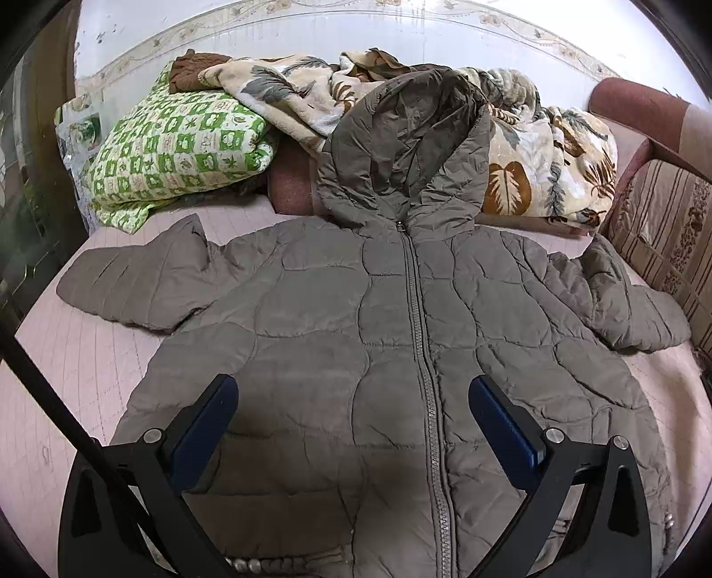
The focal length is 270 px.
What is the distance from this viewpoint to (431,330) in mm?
253

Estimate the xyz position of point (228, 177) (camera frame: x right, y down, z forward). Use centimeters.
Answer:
(-22.1, -21.1, 41.3)

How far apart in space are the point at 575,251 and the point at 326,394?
0.576 metres

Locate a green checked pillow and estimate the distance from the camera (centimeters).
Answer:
(178, 147), 35.4 centimeters

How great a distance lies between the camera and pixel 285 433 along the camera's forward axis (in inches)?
6.46

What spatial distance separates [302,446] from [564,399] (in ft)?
0.712

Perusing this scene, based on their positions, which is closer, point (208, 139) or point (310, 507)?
point (310, 507)

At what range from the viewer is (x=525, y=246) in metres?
0.359

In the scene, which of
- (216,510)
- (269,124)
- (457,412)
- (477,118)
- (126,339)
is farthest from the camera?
(269,124)

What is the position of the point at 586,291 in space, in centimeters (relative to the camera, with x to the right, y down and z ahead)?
(29.6, -0.7, 25.8)

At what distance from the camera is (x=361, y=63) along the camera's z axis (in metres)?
0.465

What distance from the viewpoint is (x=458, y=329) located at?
0.254 metres

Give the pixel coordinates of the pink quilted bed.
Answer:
(89, 356)

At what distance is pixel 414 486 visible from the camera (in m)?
0.138

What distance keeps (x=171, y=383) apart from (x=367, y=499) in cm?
17.3

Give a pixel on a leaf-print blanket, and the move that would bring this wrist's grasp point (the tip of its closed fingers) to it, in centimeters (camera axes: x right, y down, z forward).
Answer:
(548, 169), offset (38.3, -28.7, 26.9)

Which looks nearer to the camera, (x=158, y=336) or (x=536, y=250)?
(x=158, y=336)

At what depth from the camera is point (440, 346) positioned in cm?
23.9

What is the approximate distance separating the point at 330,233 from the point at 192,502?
34.3 cm

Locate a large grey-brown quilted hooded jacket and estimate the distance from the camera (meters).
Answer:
[356,320], 0.256 meters

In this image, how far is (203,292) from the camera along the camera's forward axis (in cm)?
25.9
